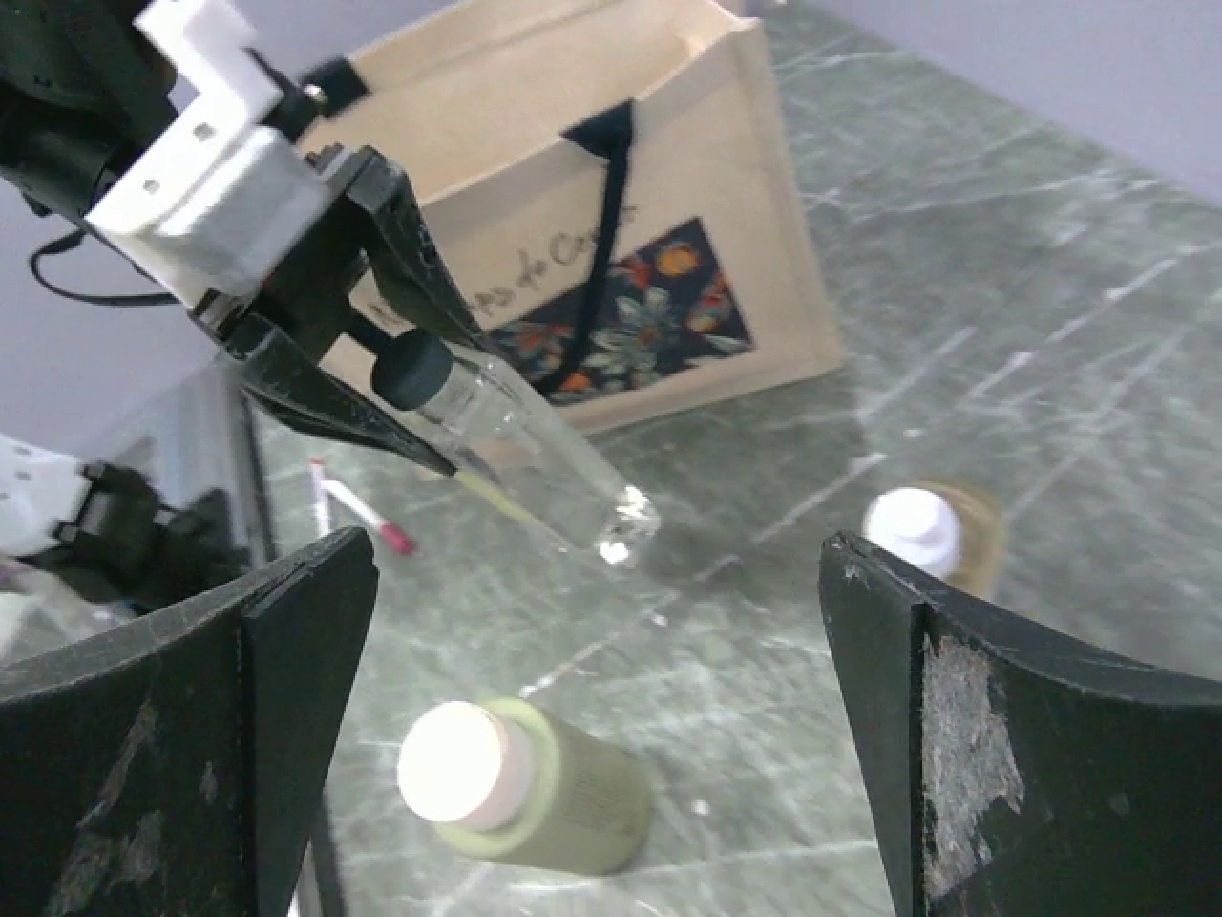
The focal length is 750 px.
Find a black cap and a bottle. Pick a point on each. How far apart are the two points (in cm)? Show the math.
Black cap: at (413, 363), depth ≈ 31.2 cm
Bottle: at (516, 788), depth ≈ 31.0 cm
Offset in the image plane ≈ 18.1 cm
Depth offset = 31.2 - 31.0 = 0.2 cm
Straight-line distance = √(offset in the image plane² + depth offset²) = √(18.1² + 0.2²) = 18.1 cm
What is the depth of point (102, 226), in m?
0.200
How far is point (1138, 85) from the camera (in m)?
0.486
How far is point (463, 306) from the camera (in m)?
0.318
